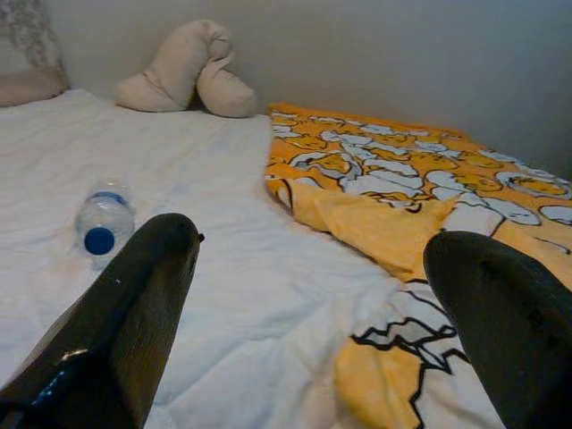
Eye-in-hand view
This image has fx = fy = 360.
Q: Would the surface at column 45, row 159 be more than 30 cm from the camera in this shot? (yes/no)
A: yes
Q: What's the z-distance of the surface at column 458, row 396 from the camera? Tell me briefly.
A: Maybe 30.8 cm.
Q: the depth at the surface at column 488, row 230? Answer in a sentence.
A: The surface at column 488, row 230 sits about 47.6 cm away.
